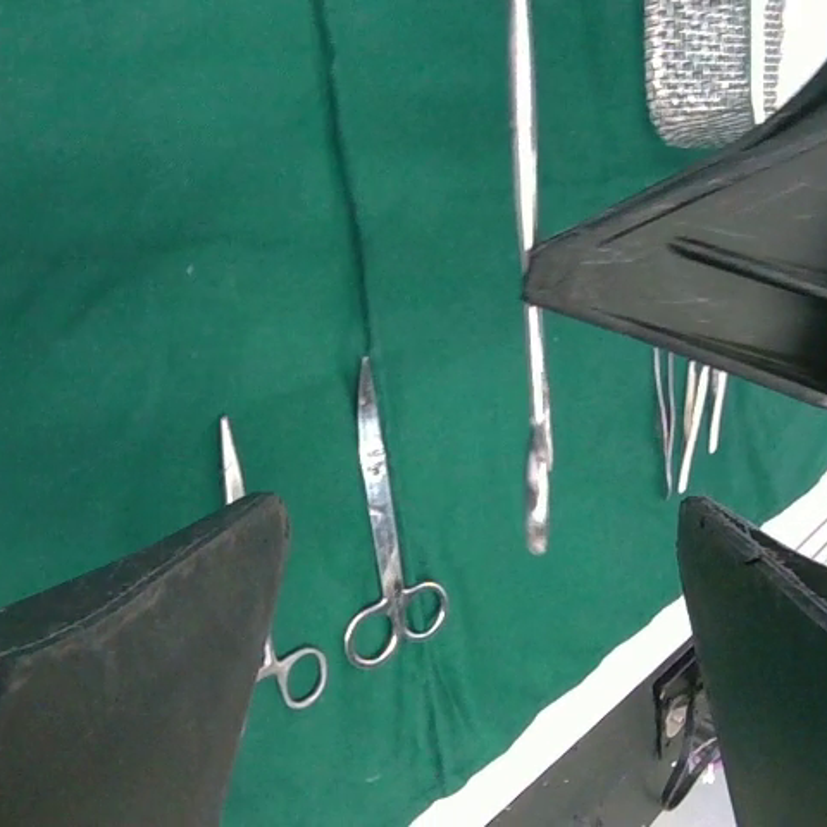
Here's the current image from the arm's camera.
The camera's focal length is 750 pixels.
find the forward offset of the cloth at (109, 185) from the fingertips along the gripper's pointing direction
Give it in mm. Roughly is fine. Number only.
109
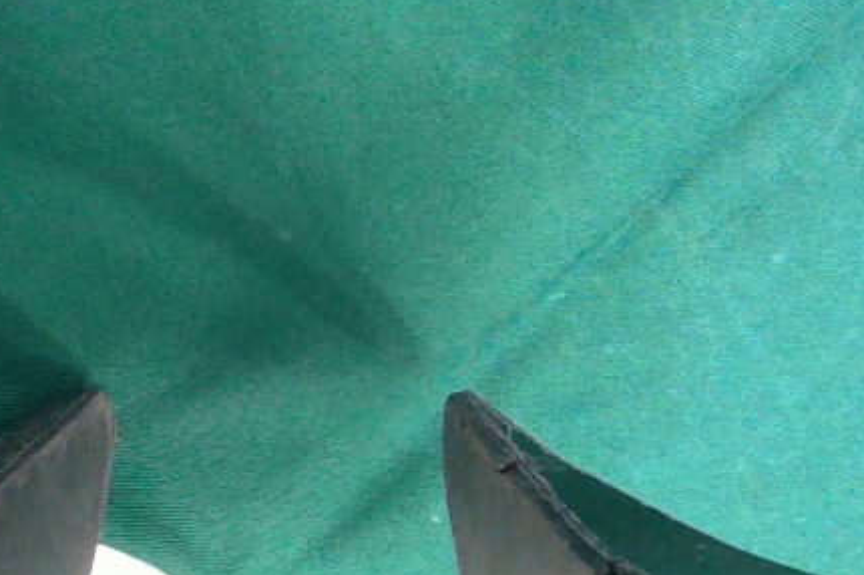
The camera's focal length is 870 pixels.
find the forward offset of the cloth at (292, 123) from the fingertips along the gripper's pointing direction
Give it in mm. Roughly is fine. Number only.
26
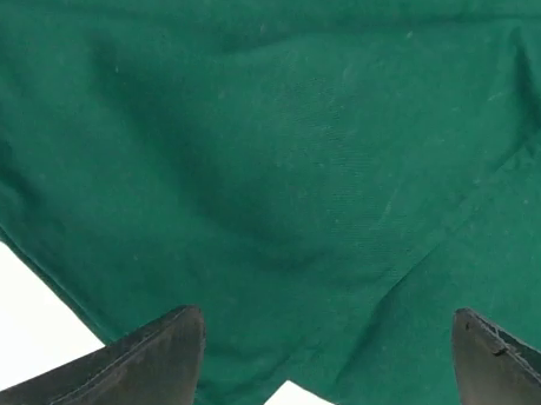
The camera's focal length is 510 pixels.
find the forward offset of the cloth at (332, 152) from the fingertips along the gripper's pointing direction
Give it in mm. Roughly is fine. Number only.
130
